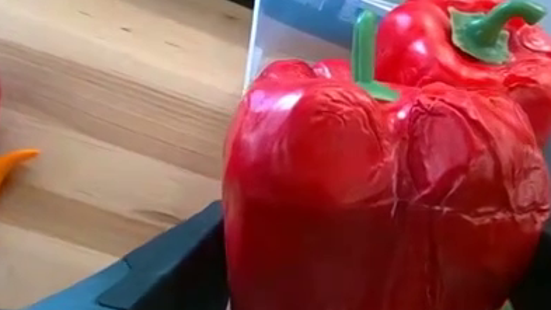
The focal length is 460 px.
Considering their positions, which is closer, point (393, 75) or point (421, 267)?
point (421, 267)

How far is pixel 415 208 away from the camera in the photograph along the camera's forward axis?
7.3cm

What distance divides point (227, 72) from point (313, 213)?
16.9 cm

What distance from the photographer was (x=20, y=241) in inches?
7.40

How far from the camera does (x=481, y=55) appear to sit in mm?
157

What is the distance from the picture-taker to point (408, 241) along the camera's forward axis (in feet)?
0.244

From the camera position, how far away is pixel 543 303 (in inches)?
3.14

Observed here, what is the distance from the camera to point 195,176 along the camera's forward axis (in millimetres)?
210

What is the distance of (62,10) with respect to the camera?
227mm

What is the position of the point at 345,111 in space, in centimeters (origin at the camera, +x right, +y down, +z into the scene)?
(1.1, -0.7, 7.2)

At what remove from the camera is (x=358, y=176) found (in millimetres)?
72

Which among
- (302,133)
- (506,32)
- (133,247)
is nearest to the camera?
(302,133)

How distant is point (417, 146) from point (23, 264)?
0.169 metres

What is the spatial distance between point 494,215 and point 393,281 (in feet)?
0.067

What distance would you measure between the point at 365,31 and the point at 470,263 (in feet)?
0.163

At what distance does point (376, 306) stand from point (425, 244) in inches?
0.56

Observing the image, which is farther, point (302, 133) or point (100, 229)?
point (100, 229)

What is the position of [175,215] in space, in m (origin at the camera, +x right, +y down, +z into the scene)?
(-0.042, 0.026, 0.202)

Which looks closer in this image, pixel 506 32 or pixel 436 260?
pixel 436 260

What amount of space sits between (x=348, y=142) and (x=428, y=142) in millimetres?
13

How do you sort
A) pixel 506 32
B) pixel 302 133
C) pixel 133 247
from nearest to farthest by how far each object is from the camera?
pixel 302 133 < pixel 506 32 < pixel 133 247

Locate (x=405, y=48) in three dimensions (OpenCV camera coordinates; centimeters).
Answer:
(4.8, -3.9, 16.3)

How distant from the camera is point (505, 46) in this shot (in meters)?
0.162
